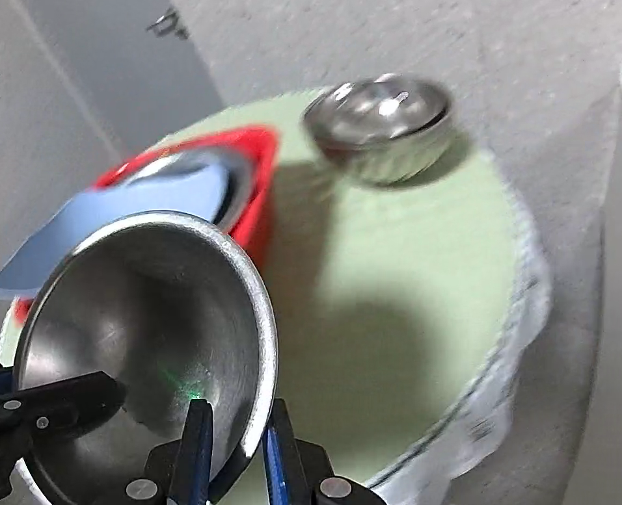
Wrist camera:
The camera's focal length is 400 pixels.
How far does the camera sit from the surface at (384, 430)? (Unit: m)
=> The surface at (384, 430) sits about 0.209 m away.
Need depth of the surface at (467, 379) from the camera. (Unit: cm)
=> Estimated at 22.1 cm.
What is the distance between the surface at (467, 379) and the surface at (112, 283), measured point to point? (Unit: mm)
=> The distance is about 200 mm.
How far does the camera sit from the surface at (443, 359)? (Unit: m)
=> About 0.236 m from the camera.
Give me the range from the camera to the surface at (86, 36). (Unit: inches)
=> Looks like 50.0 in.
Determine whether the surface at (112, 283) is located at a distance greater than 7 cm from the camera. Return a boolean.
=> true
